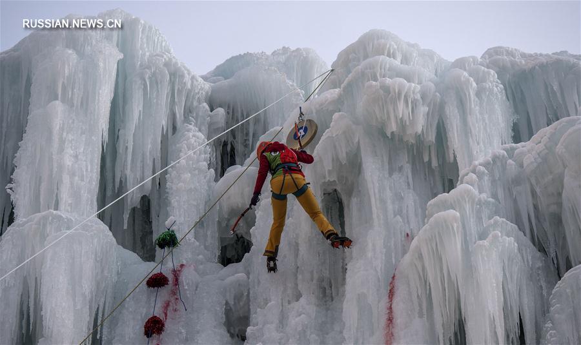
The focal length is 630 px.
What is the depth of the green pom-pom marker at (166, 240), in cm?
858.6
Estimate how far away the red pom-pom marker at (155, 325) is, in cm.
768.0
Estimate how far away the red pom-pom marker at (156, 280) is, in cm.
810.9
